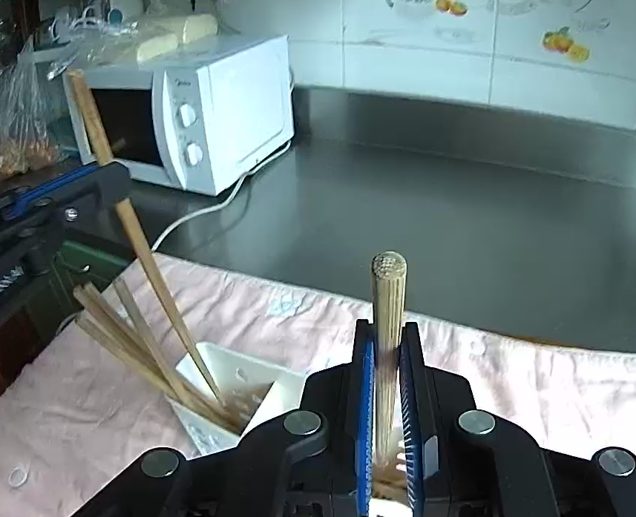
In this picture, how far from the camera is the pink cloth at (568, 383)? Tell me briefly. The estimated depth of the pink cloth at (568, 383) from the camera is 43.4cm.
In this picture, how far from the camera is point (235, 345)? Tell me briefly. The estimated depth of point (235, 345) from the camera is 53.0cm.
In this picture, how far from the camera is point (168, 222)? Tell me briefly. The estimated depth of point (168, 222) from the camera is 78.6cm.
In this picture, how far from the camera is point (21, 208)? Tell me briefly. The estimated depth of point (21, 208) from the camera is 16.8cm.
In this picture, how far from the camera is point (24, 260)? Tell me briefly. The estimated depth of point (24, 260) from the camera is 13.1cm.
